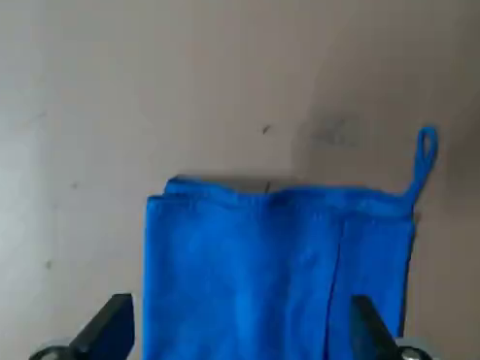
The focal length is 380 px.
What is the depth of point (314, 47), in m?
0.22
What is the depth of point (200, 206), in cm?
23.0
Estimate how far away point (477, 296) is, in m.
0.25
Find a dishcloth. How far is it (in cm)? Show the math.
Pixel: (277, 283)
Opposite edges: (143, 262), (408, 262)
Size in pixels = 408 − 143 = 265 px
Real size ≈ 16.9 cm
Depth = focal length × real size / size in pixels = 380 × 16.9 / 265 = 24.2 cm
